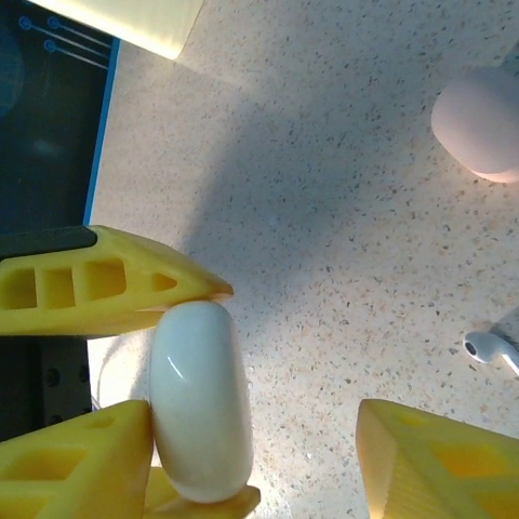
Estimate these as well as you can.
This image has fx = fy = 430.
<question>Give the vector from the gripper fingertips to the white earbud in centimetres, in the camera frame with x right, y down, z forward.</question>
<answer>(11.0, 0.3, 10.3)</answer>
